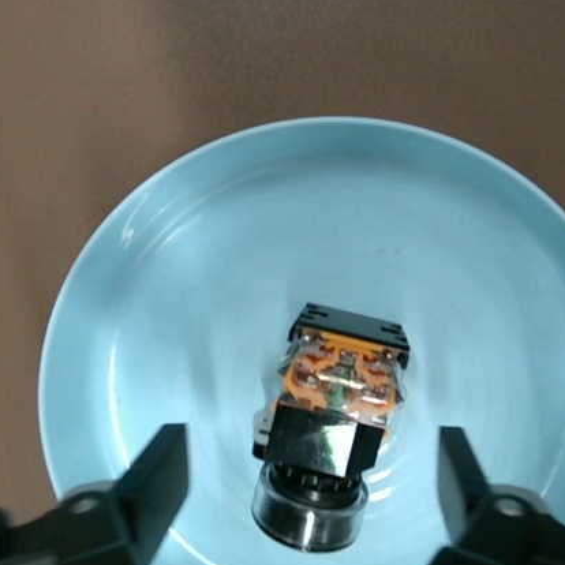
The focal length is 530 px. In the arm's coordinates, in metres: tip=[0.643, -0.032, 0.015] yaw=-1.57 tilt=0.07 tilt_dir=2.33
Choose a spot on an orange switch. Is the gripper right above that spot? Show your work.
Orange switch: pixel (339, 395)
Where the gripper would land: (312, 463)
Gap right in the image ~ 0.009 m
Gap up in the image ~ 0.028 m
Image right, in the arm's axes = (cos(yaw), sin(yaw)) = (cos(-1.57), sin(-1.57)) = (0.001, -1.000)
Image up, in the arm's axes = (-sin(yaw), cos(yaw)) = (1.000, 0.001)
Move = gap right * image right + gap up * image up = 0.009 * (0.001, -1.000) + 0.028 * (1.000, 0.001) = (0.028, -0.009) m
New position = tip + move = (0.643, -0.032) + (0.028, -0.009) = (0.671, -0.041) m
Length of the move = sqrt(0.028**2 + (-0.009)**2) = 0.029 m
Lined up (within 0.02 m)? 0.029 >= 0.02, so no
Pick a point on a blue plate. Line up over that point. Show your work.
Blue plate: pixel (341, 204)
Where the gripper would land: (312, 463)
Gap right in the image ~ 0.010 m
Gap up in the image ~ 0.080 m
Image right, in the arm's axes = (cos(yaw), sin(yaw)) = (cos(-1.57), sin(-1.57)) = (0.001, -1.000)
Image up, in the arm's axes = (-sin(yaw), cos(yaw)) = (1.000, 0.001)
Move = gap right * image right + gap up * image up = 0.010 * (0.001, -1.000) + 0.080 * (1.000, 0.001) = (0.080, -0.010) m
New position = tip + move = (0.643, -0.032) + (0.080, -0.010) = (0.723, -0.042) m
Length of the move = sqrt(0.080**2 + (-0.010)**2) = 0.081 m
Lined up before moving (within 0.02 m)? 0.081 >= 0.02, so no
